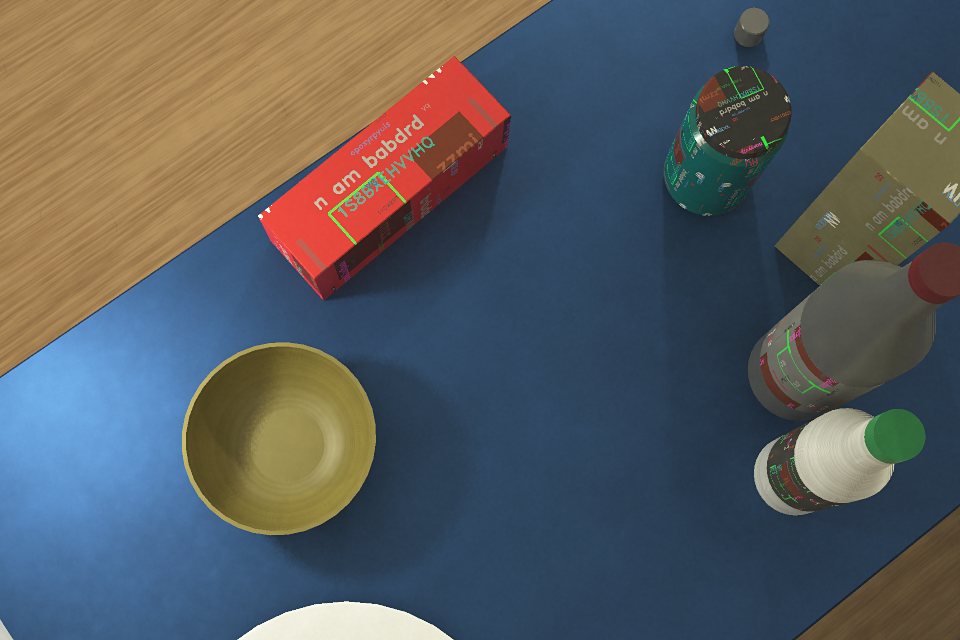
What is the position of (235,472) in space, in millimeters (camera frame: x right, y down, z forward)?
(-182, 114, 920)

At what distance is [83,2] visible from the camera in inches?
66.83

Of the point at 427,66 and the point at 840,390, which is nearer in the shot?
the point at 840,390

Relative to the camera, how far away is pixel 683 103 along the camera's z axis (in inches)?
39.54

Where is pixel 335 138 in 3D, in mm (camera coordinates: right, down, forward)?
(-194, -244, 1660)

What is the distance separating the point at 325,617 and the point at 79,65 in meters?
1.058

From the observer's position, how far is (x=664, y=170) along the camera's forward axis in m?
0.980

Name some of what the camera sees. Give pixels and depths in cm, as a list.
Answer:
- bottle (835, 459): 77.3 cm

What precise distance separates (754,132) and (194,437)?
453 millimetres

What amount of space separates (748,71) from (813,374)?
0.217 meters

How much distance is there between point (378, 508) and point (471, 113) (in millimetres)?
305

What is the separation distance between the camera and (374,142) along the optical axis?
0.921 m

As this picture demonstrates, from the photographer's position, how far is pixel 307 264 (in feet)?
2.949

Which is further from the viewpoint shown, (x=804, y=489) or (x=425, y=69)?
(x=425, y=69)

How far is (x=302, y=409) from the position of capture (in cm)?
93.8

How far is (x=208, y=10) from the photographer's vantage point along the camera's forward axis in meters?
1.698

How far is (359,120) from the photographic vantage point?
5.466ft

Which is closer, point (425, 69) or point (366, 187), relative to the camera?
point (366, 187)
